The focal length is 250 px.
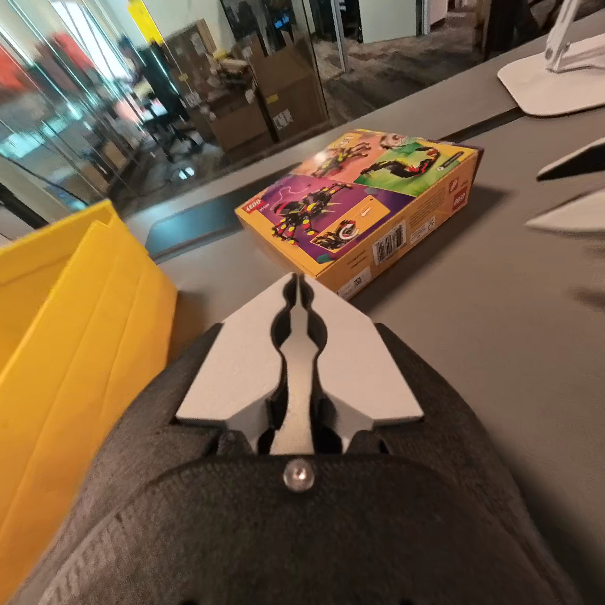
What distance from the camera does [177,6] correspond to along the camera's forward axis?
4721 millimetres

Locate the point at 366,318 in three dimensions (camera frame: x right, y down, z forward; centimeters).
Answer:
(2.5, 0.6, 10.0)

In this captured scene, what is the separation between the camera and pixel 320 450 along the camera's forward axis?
14.7 centimetres

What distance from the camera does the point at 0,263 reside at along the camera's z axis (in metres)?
0.227

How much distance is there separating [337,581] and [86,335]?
177 millimetres

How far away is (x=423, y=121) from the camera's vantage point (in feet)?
1.081

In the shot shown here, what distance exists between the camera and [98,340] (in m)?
0.159

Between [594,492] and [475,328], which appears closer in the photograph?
[594,492]

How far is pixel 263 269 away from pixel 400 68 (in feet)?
11.219

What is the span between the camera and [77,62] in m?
3.405

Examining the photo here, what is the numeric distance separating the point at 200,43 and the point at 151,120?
40.36 inches

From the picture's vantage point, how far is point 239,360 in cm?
8.0

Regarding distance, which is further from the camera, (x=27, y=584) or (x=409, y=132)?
(x=409, y=132)

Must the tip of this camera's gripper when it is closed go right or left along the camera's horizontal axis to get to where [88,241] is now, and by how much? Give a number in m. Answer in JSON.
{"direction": "left", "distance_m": 0.147}

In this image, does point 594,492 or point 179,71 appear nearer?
point 594,492

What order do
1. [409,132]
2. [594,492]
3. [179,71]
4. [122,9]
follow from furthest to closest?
[122,9] → [179,71] → [409,132] → [594,492]

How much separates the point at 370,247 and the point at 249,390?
0.458 feet

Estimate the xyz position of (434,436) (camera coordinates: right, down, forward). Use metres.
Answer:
(0.032, 0.032, 0.061)

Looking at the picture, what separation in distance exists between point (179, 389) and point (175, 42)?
13.465ft

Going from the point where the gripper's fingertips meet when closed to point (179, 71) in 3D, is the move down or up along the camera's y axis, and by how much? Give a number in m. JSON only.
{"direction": "up", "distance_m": 2.581}

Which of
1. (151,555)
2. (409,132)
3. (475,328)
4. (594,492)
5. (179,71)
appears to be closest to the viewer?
(151,555)

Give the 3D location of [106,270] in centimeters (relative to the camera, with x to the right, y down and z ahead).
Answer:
(-14.2, -2.3, 18.5)

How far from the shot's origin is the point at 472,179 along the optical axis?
0.204 metres

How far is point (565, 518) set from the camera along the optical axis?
105mm

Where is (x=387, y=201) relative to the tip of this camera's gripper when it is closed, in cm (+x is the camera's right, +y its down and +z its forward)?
(6.2, -5.9, 3.3)

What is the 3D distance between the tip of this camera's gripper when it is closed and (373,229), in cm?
6.3

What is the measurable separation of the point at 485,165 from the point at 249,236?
0.822 ft
